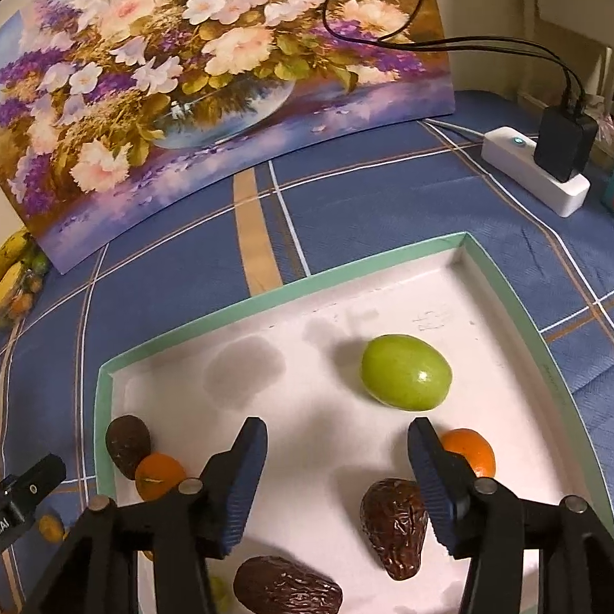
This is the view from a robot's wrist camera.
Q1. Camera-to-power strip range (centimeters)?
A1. 24.0 cm

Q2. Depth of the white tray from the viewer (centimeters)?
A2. 21.0 cm

